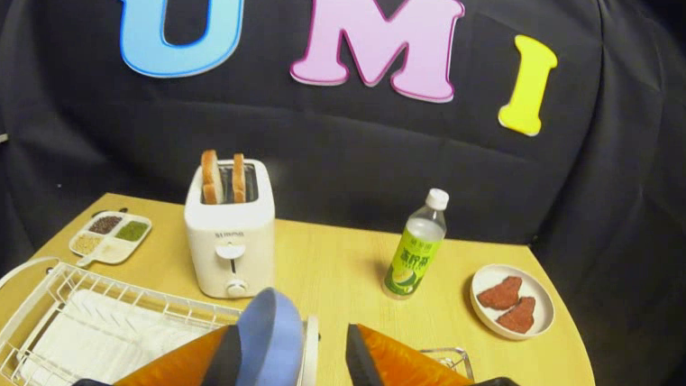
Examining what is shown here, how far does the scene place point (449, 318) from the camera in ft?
1.387

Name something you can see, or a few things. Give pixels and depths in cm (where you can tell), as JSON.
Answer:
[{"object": "small wire basket", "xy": [451, 361]}, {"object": "blue plate", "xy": [266, 370]}, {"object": "wooden table", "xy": [338, 261], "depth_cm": 52.1}, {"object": "divided seasoning dish", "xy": [111, 236], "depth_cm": 41.9}, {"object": "white toaster", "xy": [230, 234], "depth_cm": 32.8}, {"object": "white wire dish rack", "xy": [77, 316]}]

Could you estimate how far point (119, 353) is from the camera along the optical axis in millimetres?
234

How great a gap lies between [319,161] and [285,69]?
8.95 inches

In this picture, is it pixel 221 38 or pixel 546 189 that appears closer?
pixel 221 38

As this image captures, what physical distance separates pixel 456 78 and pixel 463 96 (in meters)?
0.049

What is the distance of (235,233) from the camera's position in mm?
330

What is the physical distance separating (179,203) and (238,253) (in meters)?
0.412

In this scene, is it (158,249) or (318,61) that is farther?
(318,61)

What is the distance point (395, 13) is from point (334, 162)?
0.381m

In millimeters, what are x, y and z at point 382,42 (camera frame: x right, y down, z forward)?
(86, -327, 492)

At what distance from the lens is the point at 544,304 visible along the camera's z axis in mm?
442

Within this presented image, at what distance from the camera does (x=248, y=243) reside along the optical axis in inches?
13.50

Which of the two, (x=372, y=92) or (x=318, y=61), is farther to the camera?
(x=372, y=92)

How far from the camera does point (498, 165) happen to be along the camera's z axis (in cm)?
68.6

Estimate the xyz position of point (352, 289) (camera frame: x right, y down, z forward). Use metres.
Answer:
(0.020, 0.180, 0.462)

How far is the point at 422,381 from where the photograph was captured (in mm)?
81

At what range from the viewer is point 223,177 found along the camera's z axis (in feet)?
1.415
